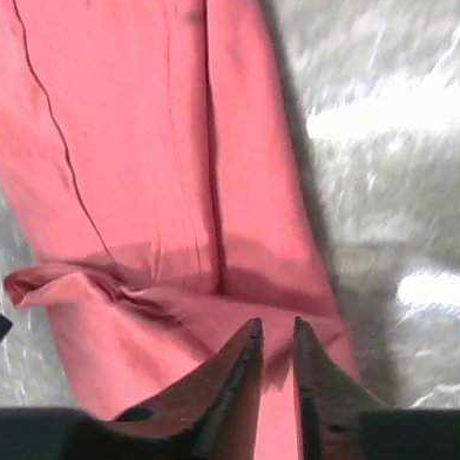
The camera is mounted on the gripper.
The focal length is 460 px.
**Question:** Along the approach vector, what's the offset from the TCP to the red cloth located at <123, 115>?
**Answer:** 11.7 centimeters

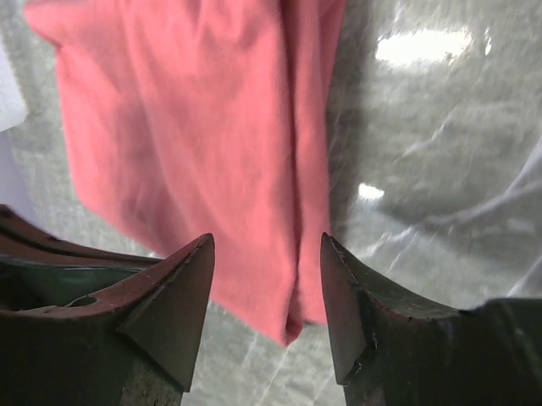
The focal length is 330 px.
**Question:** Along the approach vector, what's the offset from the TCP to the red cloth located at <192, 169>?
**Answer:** 8.4 centimeters

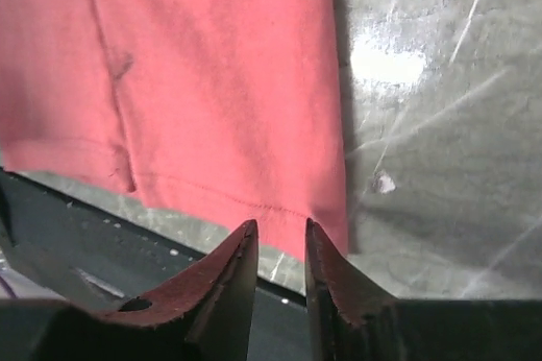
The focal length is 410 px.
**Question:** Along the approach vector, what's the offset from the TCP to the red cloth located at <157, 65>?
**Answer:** 7.2 centimeters

